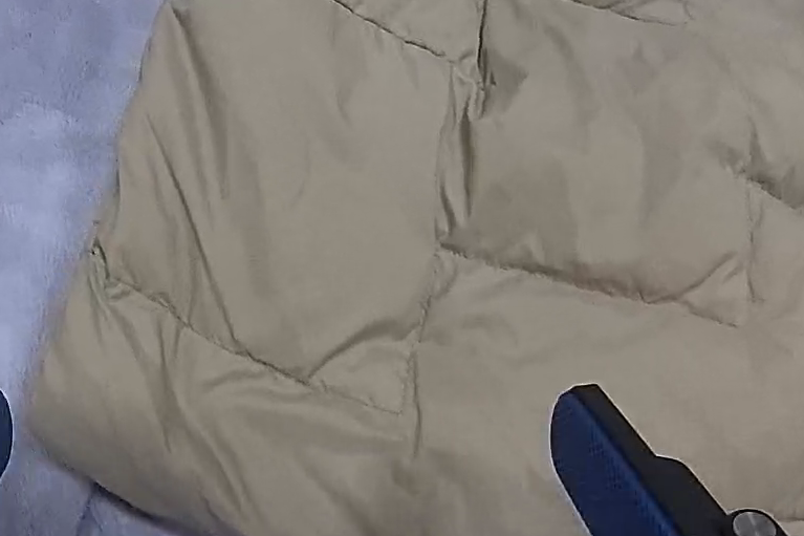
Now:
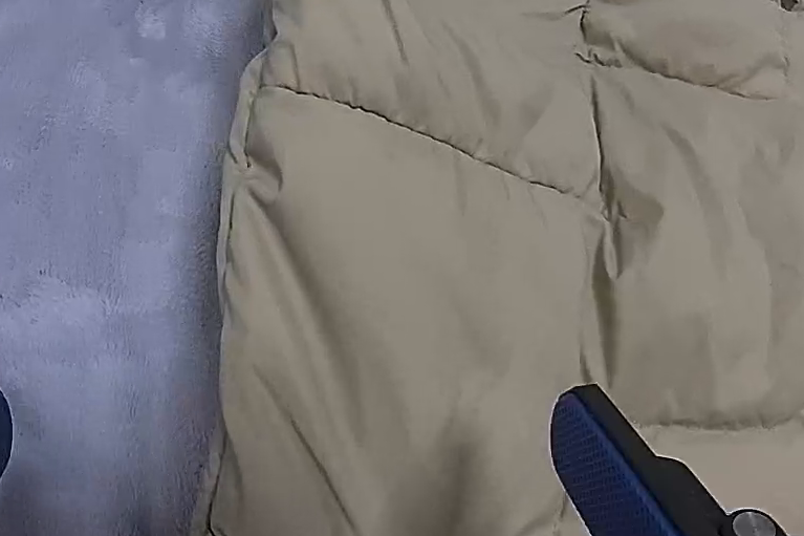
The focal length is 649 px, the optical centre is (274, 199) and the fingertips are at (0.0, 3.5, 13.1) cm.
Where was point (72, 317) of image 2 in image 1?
[41, 132]
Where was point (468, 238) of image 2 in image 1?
[341, 65]
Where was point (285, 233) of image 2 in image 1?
[191, 36]
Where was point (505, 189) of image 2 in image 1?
[378, 39]
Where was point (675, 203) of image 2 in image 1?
[540, 73]
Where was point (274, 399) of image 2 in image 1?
[157, 141]
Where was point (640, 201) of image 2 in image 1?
[507, 70]
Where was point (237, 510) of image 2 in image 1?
[112, 222]
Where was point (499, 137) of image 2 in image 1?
[377, 1]
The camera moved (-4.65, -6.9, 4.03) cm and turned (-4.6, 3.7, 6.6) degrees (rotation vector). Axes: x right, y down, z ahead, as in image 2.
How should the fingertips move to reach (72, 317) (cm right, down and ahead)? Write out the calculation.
Match in image 1: (41, 132)
Lens distortion: small
With the camera's turn undone = (41, 132) rotated by (4.6, -3.7, -6.6) degrees = (-20, 107)
Disparity in y = 107 - 317 = -210 px
Pixels from centre = 107 - 199 = -92 px
Depth = (focal length * move down - pixels from centre * move ahead) / disparity = (649 * (-6.9) - (-92) * 4.03) / (-210) = (-4478.1 - (-370.76)) / (-210) = -4107.34 / (-210) = 19.6 cm
Right of the camera ~ -6.4 cm
Down from the camera ~ 3.7 cm
Offset = (right, down, depth) - fingertips = (-6.4, 3.7, 19.6) - (0.0, 3.5, 13.1) = (-6.4, 0.2, 6.5) cm
Between the fingers? no
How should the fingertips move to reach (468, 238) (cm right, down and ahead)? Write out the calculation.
Match in image 1: (341, 65)
Lens distortion: small
With the camera's turn undone = (341, 65) rotated by (4.6, -3.7, -6.6) degrees = (281, 6)
Disparity in y = 6 - 238 = -232 px
Pixels from centre = 6 - 199 = -193 px
Depth = (focal length * move down - pixels from centre * move ahead) / disparity = (649 * (-6.9) - (-193) * 4.03) / (-232) = (-4478.1 - (-777.79)) / (-232) = -3700.31 / (-232) = 15.9 cm
Right of the camera ~ 4.9 cm
Down from the camera ~ 1.0 cm
Offset = (right, down, depth) - fingertips = (4.9, 1.0, 15.9) - (0.0, 3.5, 13.1) = (4.9, -2.5, 2.8) cm
Between the fingers? no
